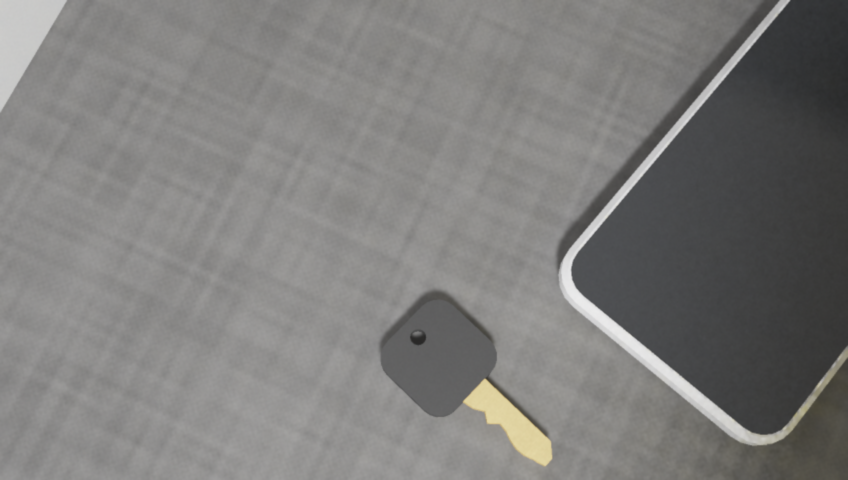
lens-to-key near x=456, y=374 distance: 26.8 centimeters
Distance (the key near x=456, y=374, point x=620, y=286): 4.6 centimeters
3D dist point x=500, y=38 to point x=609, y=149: 4.2 centimeters
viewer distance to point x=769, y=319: 26.8 centimeters
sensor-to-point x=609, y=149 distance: 28.7 centimeters
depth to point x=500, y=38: 29.4 centimeters
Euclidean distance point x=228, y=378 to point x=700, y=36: 15.4 centimeters
